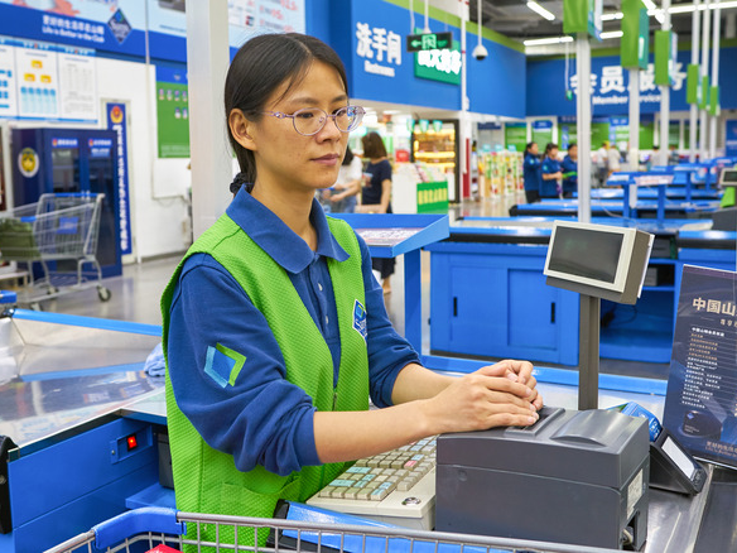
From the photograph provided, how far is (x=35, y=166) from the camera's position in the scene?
30.2 ft

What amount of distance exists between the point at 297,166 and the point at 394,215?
2.29 metres

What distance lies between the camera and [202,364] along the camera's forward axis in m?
1.29

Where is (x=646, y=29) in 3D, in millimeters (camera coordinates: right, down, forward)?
(2962, -2628, 8456)

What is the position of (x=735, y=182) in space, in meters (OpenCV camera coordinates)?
(3.46, -0.89, 7.46)

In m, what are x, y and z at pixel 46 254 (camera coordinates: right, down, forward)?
(-3.25, -0.22, 8.36)

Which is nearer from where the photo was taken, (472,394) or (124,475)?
(472,394)

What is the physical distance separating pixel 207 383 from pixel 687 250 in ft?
15.3

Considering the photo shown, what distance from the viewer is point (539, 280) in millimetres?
5590

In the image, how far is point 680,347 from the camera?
1626 millimetres

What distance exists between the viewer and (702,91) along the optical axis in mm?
15339

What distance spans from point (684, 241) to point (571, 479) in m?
4.56

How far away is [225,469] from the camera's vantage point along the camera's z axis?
1.38 meters

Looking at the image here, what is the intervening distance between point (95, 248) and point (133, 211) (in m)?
2.40

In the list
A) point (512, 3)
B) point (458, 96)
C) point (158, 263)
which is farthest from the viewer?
point (512, 3)

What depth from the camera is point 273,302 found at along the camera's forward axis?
135 centimetres

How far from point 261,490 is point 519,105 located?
25530 millimetres

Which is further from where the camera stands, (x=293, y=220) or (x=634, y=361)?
(x=634, y=361)

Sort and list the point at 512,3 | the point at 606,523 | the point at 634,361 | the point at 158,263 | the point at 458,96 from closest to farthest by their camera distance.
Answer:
the point at 606,523
the point at 634,361
the point at 158,263
the point at 458,96
the point at 512,3

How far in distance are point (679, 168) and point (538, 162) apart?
2.43 metres

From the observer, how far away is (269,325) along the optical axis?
1.34 metres

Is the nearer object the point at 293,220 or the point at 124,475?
the point at 293,220

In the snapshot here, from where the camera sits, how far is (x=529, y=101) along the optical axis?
88.7 ft
